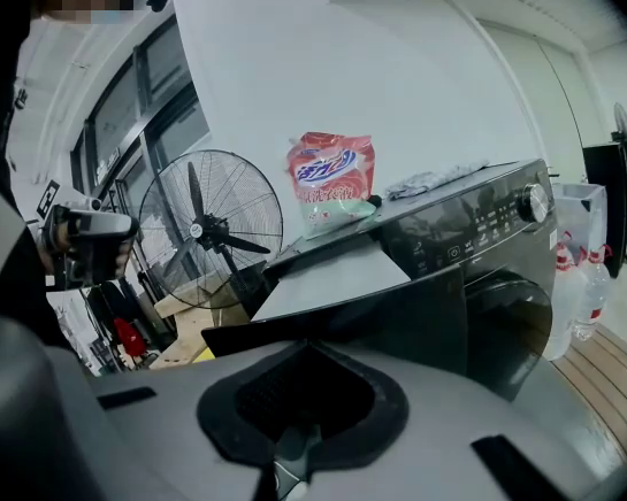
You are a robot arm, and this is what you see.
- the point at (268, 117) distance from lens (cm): 89
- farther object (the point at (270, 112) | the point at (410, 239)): point at (270, 112)
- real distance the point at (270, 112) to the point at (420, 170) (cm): 94
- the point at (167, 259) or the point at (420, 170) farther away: point at (167, 259)
